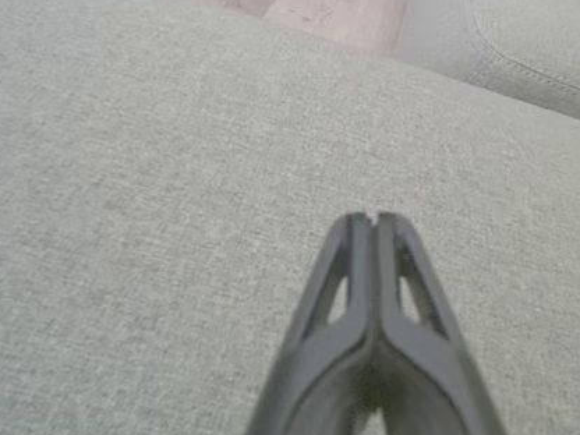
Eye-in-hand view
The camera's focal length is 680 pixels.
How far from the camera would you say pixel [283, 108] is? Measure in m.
0.299m.

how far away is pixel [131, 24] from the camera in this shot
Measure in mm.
339mm.

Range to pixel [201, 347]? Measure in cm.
18.9cm.

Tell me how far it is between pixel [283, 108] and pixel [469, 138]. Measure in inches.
3.6in.

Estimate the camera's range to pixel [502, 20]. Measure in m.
0.607m.

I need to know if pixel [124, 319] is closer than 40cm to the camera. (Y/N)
Y.

